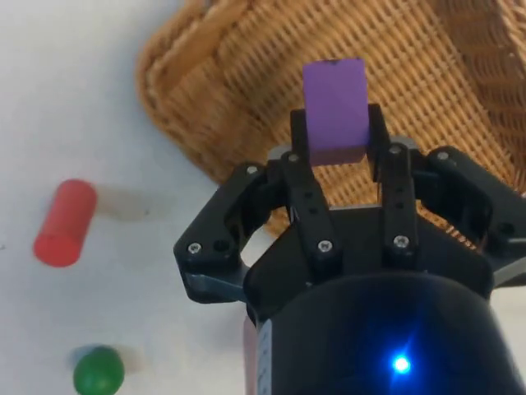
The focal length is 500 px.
How wide should I open the fingers to get around the purple block?
[1] 1.0 inches
[2] 1.9 inches
1
Along whichever side is longest, how long is the purple block?
[1] 1.6 inches
[2] 3.4 inches
[3] 0.8 inches
[4] 7.1 inches
1
